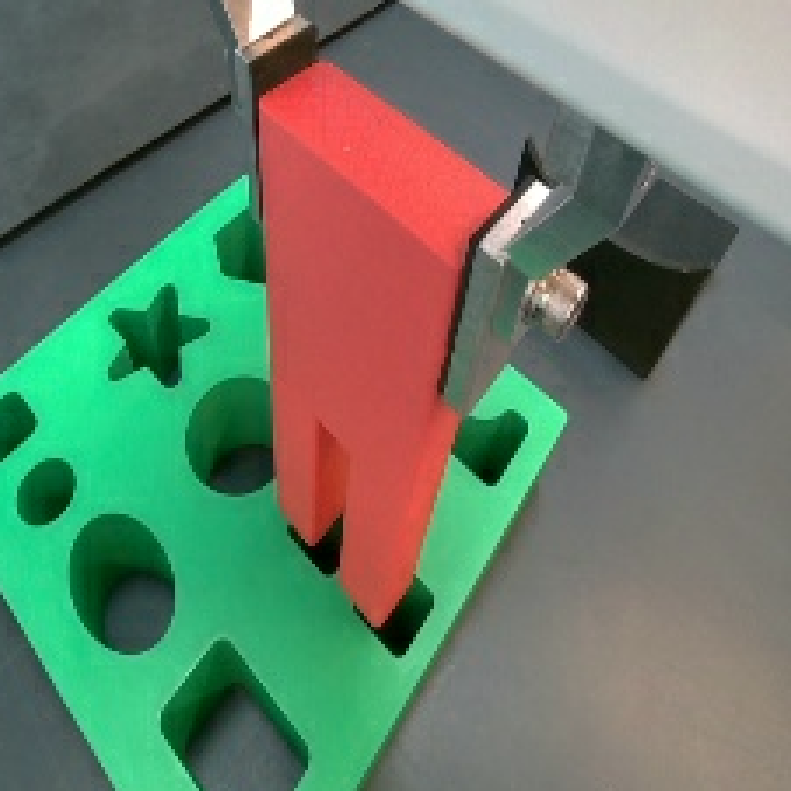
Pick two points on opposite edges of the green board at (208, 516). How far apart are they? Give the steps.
Actual size ≈ 23.3 cm
Opposite edges: (5, 375), (425, 666)
Apparent size = √((425 - 5)² + (666 - 375)²) = 511 px
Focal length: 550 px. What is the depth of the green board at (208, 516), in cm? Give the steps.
Distance from the camera = focal length · actual size / apparent size = 550 · 23.3 / 511 = 25.1 cm
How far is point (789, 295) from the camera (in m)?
0.39
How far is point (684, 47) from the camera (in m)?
0.06
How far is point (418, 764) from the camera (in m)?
0.25
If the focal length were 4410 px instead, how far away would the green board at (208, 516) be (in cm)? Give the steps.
Distance from the camera = focal length · actual size / apparent size = 4410 · 23.3 / 511 = 201.1 cm
